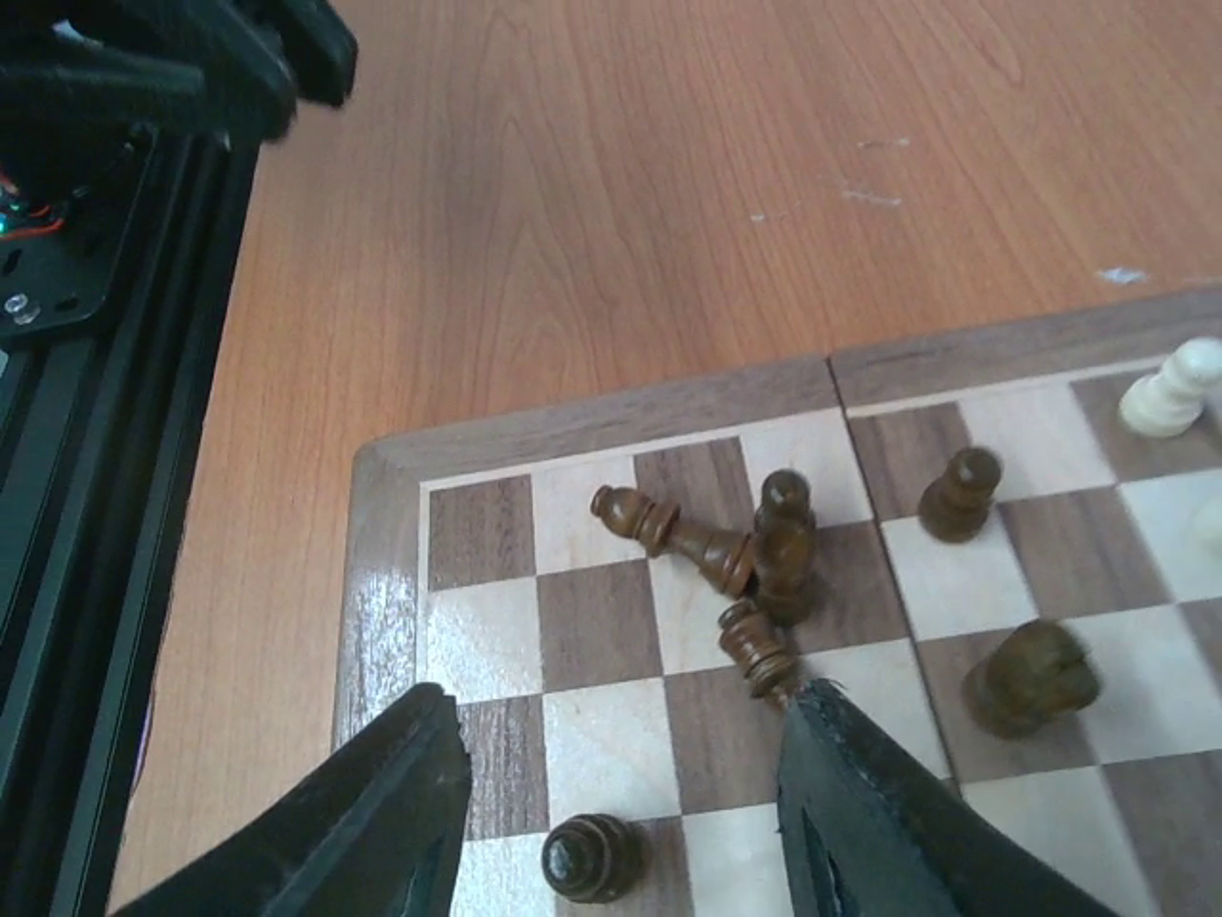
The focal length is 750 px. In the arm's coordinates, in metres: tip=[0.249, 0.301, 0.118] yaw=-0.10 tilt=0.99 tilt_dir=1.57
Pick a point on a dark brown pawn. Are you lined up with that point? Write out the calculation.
Dark brown pawn: at (592, 858)
Going straight down, the gripper lands at: (672, 796)
Offset right in the image ≈ -0.014 m
Offset up in the image ≈ -0.013 m
Image right, in the arm's axes = (cos(yaw), sin(yaw)) = (cos(-0.10), sin(-0.10)) = (0.995, -0.100)
Image up, in the arm's axes = (-sin(yaw), cos(yaw)) = (0.100, 0.995)
Move = offset right × image right + offset up × image up = -0.014 × (0.995, -0.100) + (-0.013) × (0.100, 0.995) = (-0.015, -0.012) m
Goal = tip + move = (0.249, 0.301) + (-0.015, -0.012) = (0.234, 0.289) m
Length of the move = √((-0.015)² + (-0.012)²) = 0.019 m
Lined up (within 0.02 m)? 0.019 < 0.02, so yes
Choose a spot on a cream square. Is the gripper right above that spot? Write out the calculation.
Cream square: at (478, 648)
Going straight down, the gripper lands at: (672, 796)
Offset right in the image ≈ -0.049 m
Offset up in the image ≈ 0.035 m
Image right, in the arm's axes = (cos(yaw), sin(yaw)) = (cos(-0.10), sin(-0.10)) = (0.995, -0.100)
Image up, in the arm's axes = (-sin(yaw), cos(yaw)) = (0.100, 0.995)
Move = offset right × image right + offset up × image up = -0.049 × (0.995, -0.100) + 0.035 × (0.100, 0.995) = (-0.045, 0.040) m
Goal = tip + move = (0.249, 0.301) + (-0.045, 0.040) = (0.204, 0.341) m
Length of the move = √((-0.045)² + 0.040²) = 0.060 m
Lined up (within 0.02 m)? 0.060 ≥ 0.02, so no
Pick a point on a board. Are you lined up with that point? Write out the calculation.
Board: at (587, 673)
Going straight down, the gripper lands at: (672, 796)
Offset right in the image ≈ -0.020 m
Offset up in the image ≈ 0.028 m
Image right, in the arm's axes = (cos(yaw), sin(yaw)) = (cos(-0.10), sin(-0.10)) = (0.995, -0.100)
Image up, in the arm's axes = (-sin(yaw), cos(yaw)) = (0.100, 0.995)
Move = offset right × image right + offset up × image up = -0.020 × (0.995, -0.100) + 0.028 × (0.100, 0.995) = (-0.017, 0.030) m
Goal = tip + move = (0.249, 0.301) + (-0.017, 0.030) = (0.232, 0.331) m
Length of the move = √((-0.017)² + 0.030²) = 0.034 m
Lined up (within 0.02 m)? 0.034 ≥ 0.02, so no
